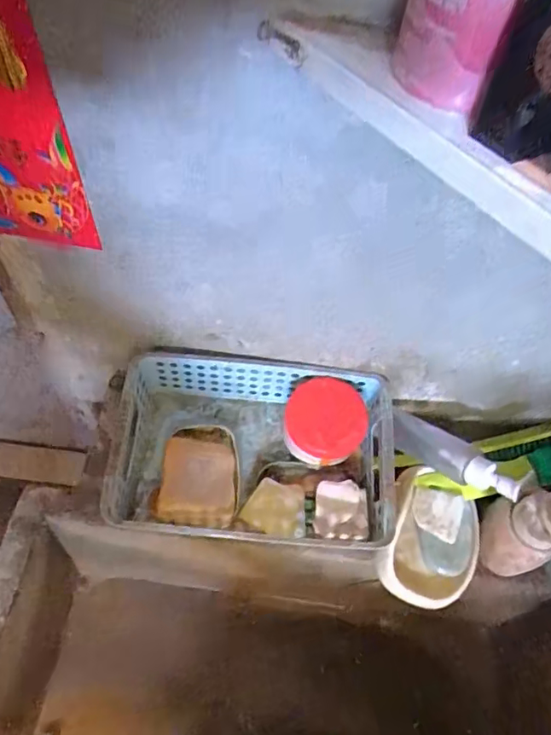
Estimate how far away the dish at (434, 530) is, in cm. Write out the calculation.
Endpoints: (427, 468), (427, 609)
Actual size ≈ 13.3 cm
Size in pixels = 609 - 468 = 141 px
Focal length ≈ 550 px
Depth = focal length * actual size / size in pixels = 550 * 13.3 / 141 = 51.9 cm
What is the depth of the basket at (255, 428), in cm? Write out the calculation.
Endpoints: (115, 437), (393, 469)
Actual size ≈ 28.7 cm
Size in pixels = sqrt((393 - 115)^2 + (469 - 437)^2) = 280 px
Depth = focal length * actual size / size in pixels = 550 * 28.7 / 280 = 56.4 cm
